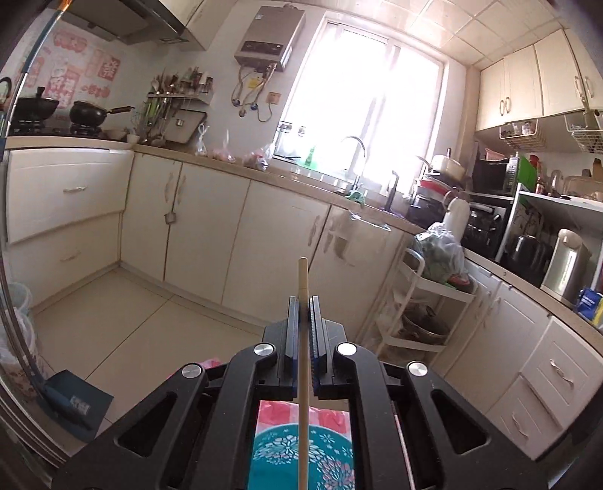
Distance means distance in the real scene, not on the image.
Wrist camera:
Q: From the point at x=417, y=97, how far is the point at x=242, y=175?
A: Roughly 1494 mm in a straight line.
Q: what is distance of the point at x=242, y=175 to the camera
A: It's roughly 983 mm from the lens.
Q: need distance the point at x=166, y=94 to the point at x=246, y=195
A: Around 1132 mm.
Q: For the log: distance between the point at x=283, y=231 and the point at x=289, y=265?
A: That's roughly 160 mm.
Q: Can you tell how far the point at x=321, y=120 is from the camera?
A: Around 1451 mm.
